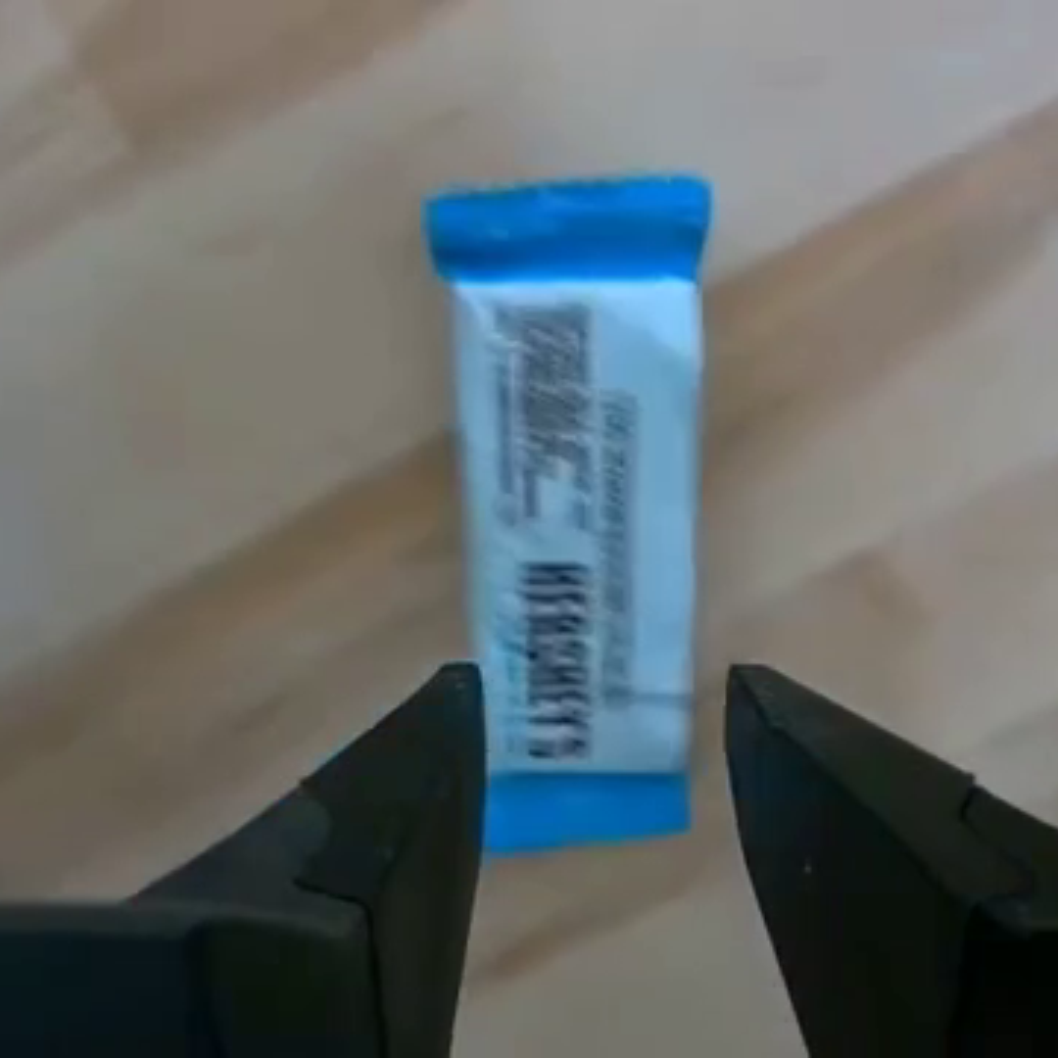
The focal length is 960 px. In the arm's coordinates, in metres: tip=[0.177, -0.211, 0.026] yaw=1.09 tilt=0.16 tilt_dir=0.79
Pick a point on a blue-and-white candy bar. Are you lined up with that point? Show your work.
Blue-and-white candy bar: pixel (574, 442)
Going straight down, the gripper lands at: (575, 621)
Offset right in the picture ≈ 0.000 m
Offset up in the picture ≈ 0.026 m
Picture right, in the arm's axes = (cos(yaw), sin(yaw)) = (cos(1.09), sin(1.09)) = (0.462, 0.887)
Picture up, in the arm's axes = (-sin(yaw), cos(yaw)) = (-0.887, 0.462)
Move = offset right · picture right + offset up · picture up = 0.000 · (0.462, 0.887) + 0.026 · (-0.887, 0.462) = (-0.023, 0.012) m
New position = tip + move = (0.177, -0.211) + (-0.023, 0.012) = (0.154, -0.199) m
Distance to move = √((-0.023)² + 0.012²) = 0.026 m
Lined up (within 0.02 m)? 0.026 ≥ 0.02, so no
